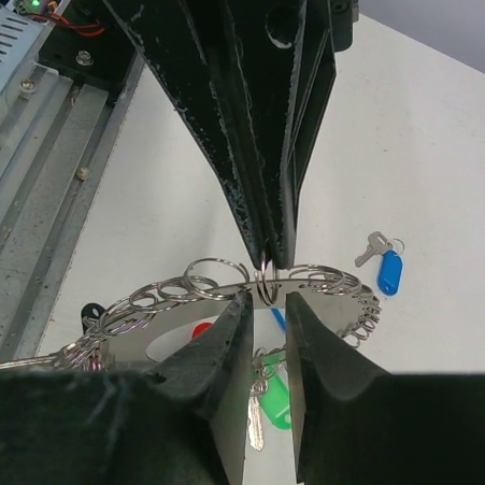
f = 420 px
Q: If motion from the metal rail @ (14,153)'s position to the blue-tagged key @ (388,270)'s position continued one more equal step, would it end up to the right or left of the blue-tagged key @ (388,270)?
A: right
Q: If the gripper slid straight sideways into the metal rail @ (14,153), which side of the metal rail @ (14,153), as the camera sees it, would take the hit, right or left?
A: right
